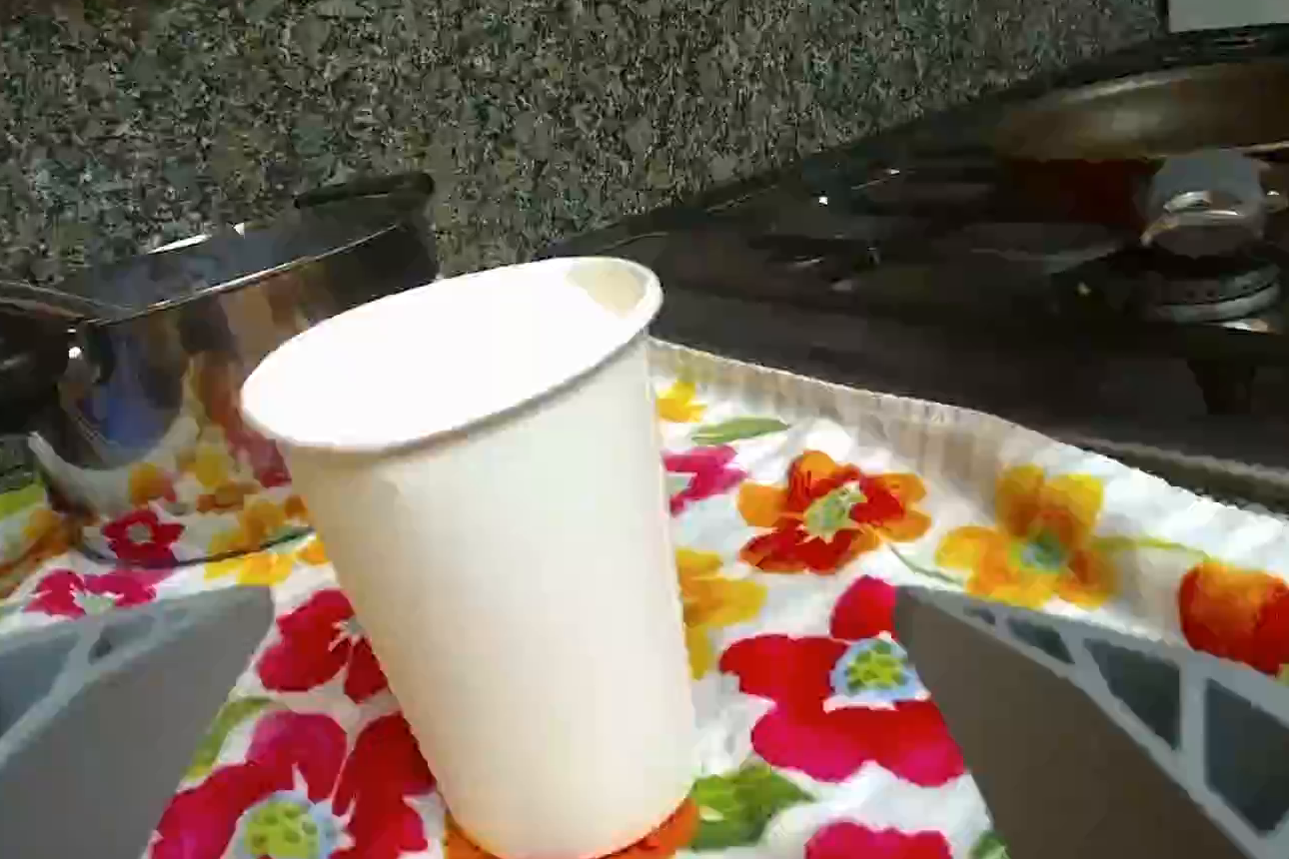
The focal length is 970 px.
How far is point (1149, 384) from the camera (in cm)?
30.5
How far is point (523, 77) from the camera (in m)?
0.695
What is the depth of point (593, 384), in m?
0.160
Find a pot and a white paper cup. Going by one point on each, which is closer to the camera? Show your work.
Pot: pixel (122, 366), depth ≈ 33.3 cm
White paper cup: pixel (468, 433), depth ≈ 14.9 cm
Comparison: 14.9 < 33.3
Closer: white paper cup
